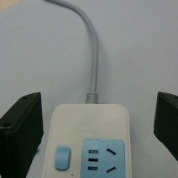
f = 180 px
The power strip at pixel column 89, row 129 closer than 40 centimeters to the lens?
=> Yes
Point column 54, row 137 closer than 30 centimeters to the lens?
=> Yes
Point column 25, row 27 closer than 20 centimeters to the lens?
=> No
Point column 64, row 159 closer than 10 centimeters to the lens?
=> No
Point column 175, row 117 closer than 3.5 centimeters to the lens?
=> No
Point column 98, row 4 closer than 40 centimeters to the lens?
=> Yes
